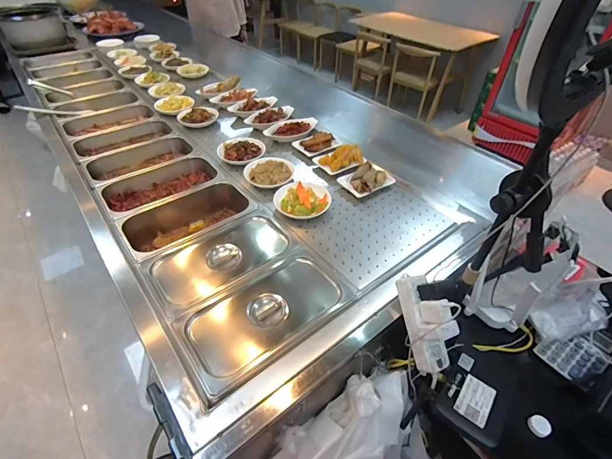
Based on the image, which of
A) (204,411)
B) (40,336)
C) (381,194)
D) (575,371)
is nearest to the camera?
(204,411)

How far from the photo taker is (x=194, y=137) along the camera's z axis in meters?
1.19

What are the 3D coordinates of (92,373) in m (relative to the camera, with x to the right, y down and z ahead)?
(-0.922, 0.622, 1.456)

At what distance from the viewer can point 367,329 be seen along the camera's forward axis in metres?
0.62

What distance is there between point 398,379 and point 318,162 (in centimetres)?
62.2

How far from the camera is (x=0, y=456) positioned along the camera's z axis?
1.25 metres

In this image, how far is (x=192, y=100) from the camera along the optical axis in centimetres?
131.8

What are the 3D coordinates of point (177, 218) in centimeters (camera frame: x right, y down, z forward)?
(-37.2, -3.1, 97.3)

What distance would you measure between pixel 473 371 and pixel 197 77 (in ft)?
5.30

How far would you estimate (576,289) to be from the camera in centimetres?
68.6

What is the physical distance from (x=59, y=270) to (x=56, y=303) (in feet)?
0.87

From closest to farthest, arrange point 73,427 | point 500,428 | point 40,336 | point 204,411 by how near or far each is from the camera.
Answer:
point 204,411 < point 500,428 < point 73,427 < point 40,336

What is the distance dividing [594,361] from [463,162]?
0.64 metres

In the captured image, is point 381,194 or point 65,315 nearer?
point 381,194

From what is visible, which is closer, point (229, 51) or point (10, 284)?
point (10, 284)

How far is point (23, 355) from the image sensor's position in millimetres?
1542

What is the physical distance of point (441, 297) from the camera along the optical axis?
0.61 meters

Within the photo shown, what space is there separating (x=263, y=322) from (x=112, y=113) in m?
1.12

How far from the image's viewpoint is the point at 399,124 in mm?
1347

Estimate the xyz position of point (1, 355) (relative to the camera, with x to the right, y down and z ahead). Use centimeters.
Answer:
(-136.1, 56.3, 150.6)

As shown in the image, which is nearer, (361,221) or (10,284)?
(361,221)

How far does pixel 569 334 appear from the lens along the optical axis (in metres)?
0.68

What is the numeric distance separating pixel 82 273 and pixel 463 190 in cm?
194.2
